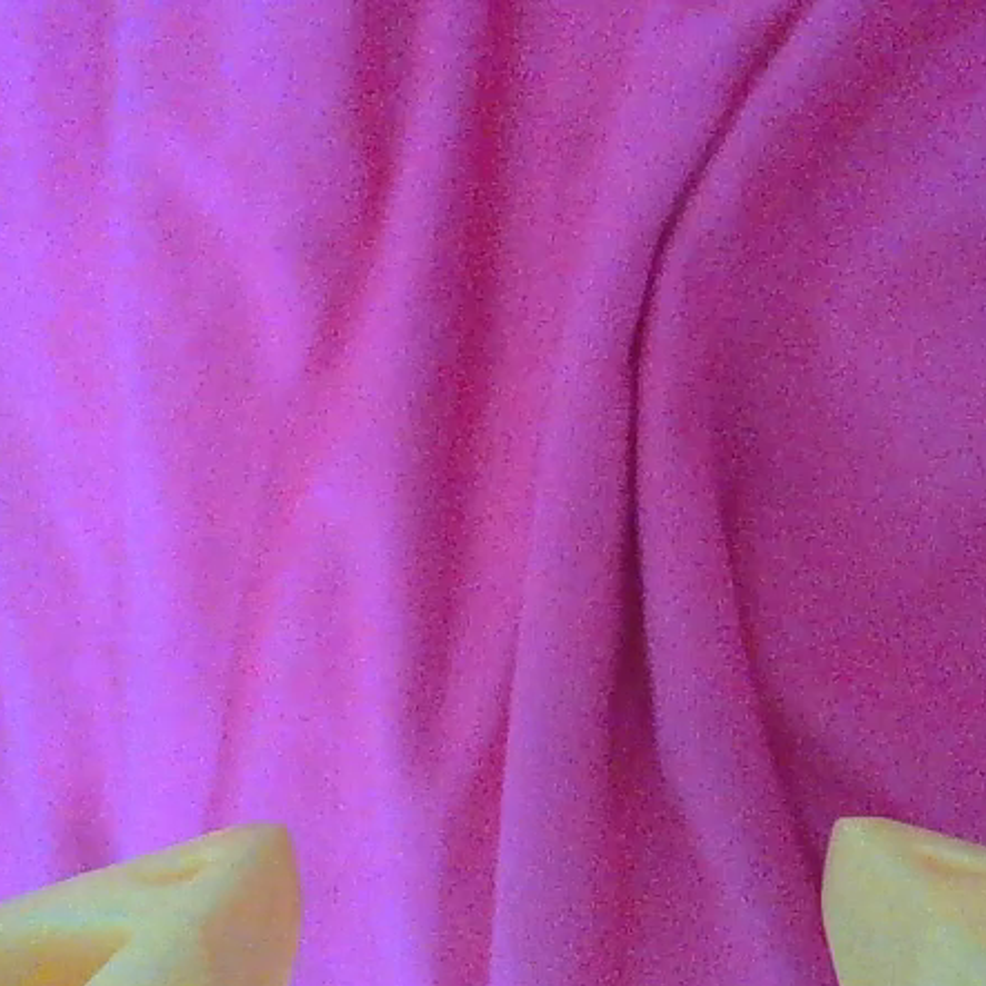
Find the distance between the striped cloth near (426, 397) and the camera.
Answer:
I can't find the striped cloth in this picture.
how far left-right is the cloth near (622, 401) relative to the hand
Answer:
Probably 9 millimetres to the right.
